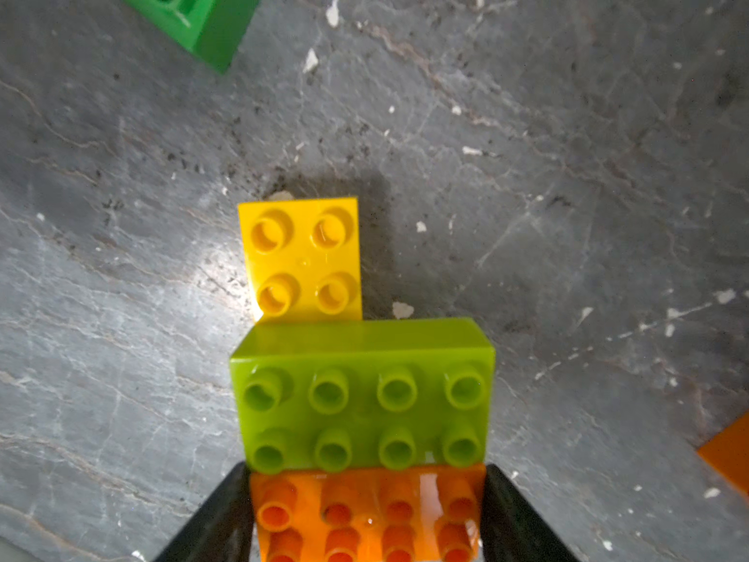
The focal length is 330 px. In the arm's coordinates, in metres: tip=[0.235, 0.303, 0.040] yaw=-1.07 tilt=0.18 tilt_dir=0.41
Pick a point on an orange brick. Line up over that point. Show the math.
Orange brick: pixel (365, 520)
Going straight down, the gripper lands at: (374, 479)
Offset right in the picture ≈ -0.002 m
Offset up in the picture ≈ -0.007 m
Picture right, in the arm's axes = (cos(yaw), sin(yaw)) = (cos(-1.07), sin(-1.07)) = (0.480, -0.877)
Picture up, in the arm's axes = (-sin(yaw), cos(yaw)) = (0.877, 0.480)
Move = offset right * picture right + offset up * picture up = -0.002 * (0.480, -0.877) + (-0.007) * (0.877, 0.480) = (-0.007, -0.002) m
Target = tip + move = (0.235, 0.303) + (-0.007, -0.002) = (0.228, 0.301) m
Length of the move = sqrt((-0.007)^2 + (-0.002)^2) = 0.007 m
Lined up before the move (within 0.02 m)? 0.007 < 0.02, so yes
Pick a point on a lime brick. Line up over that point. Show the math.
Lime brick: pixel (363, 393)
Going straight down, the gripper lands at: (374, 479)
Offset right in the picture ≈ -0.003 m
Offset up in the picture ≈ 0.030 m
Picture right, in the arm's axes = (cos(yaw), sin(yaw)) = (cos(-1.07), sin(-1.07)) = (0.480, -0.877)
Picture up, in the arm's axes = (-sin(yaw), cos(yaw)) = (0.877, 0.480)
Move = offset right * picture right + offset up * picture up = -0.003 * (0.480, -0.877) + 0.030 * (0.877, 0.480) = (0.025, 0.017) m
Target = tip + move = (0.235, 0.303) + (0.025, 0.017) = (0.260, 0.320) m
Length of the move = sqrt(0.025^2 + 0.017^2) = 0.030 m
Lined up before the move (within 0.02 m)? 0.030 >= 0.02, so no
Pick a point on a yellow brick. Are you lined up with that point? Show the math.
Yellow brick: pixel (303, 256)
Going straight down, the gripper lands at: (374, 479)
Offset right in the picture ≈ -0.020 m
Offset up in the picture ≈ 0.060 m
Picture right, in the arm's axes = (cos(yaw), sin(yaw)) = (cos(-1.07), sin(-1.07)) = (0.480, -0.877)
Picture up, in the arm's axes = (-sin(yaw), cos(yaw)) = (0.877, 0.480)
Move = offset right * picture right + offset up * picture up = -0.020 * (0.480, -0.877) + 0.060 * (0.877, 0.480) = (0.043, 0.046) m
Target = tip + move = (0.235, 0.303) + (0.043, 0.046) = (0.278, 0.349) m
Length of the move = sqrt(0.043^2 + 0.046^2) = 0.063 m
Lined up (within 0.02 m)? 0.063 >= 0.02, so no
